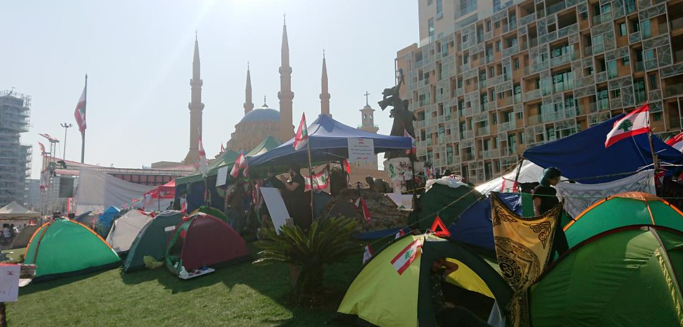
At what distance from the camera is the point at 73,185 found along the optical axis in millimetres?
30772

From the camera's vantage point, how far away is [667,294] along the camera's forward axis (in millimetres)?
3583

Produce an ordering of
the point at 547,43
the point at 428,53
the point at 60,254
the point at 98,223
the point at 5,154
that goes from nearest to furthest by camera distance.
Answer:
the point at 60,254, the point at 98,223, the point at 547,43, the point at 428,53, the point at 5,154

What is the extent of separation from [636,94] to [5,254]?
37672mm

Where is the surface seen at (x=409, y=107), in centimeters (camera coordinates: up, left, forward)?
(639, -775, 4803)

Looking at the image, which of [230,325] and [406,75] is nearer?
[230,325]

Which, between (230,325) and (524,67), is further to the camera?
(524,67)

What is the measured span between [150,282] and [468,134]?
3791cm

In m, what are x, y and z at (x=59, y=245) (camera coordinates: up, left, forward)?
(-1.94, 6.66, 9.79)

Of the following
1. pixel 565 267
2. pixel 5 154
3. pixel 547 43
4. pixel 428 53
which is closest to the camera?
pixel 565 267

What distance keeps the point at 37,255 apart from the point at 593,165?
1223cm

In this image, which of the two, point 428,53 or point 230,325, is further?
point 428,53

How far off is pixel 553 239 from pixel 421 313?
65.2 inches

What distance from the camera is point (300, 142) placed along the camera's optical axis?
881cm

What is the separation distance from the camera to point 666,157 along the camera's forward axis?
8.58 meters

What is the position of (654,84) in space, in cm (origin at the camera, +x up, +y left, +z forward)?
(546, -2165, 2941)

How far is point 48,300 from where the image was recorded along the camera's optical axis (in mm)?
7624

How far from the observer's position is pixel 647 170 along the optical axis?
7.70 meters

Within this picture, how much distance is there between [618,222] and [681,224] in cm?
64

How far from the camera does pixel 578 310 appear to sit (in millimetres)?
3989

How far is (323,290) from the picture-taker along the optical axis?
6048 millimetres

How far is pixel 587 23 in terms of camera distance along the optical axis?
32936 mm

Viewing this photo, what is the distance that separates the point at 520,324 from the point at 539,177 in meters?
9.03
